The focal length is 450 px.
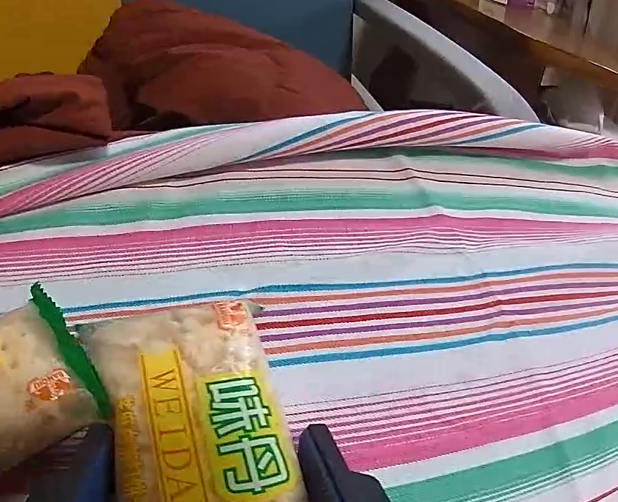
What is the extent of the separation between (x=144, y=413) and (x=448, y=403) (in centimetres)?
9.6

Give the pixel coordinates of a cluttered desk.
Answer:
[546,24]

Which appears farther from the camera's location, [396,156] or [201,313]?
[396,156]

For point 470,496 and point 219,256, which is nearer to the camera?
point 470,496

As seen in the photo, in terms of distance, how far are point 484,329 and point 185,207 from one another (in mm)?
134

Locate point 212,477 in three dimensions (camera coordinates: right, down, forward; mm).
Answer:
(-21, 52, 93)

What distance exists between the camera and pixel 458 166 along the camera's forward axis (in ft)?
0.810

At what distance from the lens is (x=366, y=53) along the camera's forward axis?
3.346 feet

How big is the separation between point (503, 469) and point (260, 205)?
0.142 metres

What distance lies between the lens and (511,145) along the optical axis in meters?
0.262

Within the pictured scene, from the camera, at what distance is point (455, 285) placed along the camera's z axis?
0.178m

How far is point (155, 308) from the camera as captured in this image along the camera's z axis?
148 mm

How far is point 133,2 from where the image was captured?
395 mm

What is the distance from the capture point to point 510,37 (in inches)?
23.15

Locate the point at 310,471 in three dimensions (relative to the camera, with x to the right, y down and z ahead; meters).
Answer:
(0.002, 0.051, 0.097)

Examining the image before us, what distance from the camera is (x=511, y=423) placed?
0.135m

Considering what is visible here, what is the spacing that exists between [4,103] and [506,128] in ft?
0.929

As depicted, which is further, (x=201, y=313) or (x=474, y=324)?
(x=474, y=324)
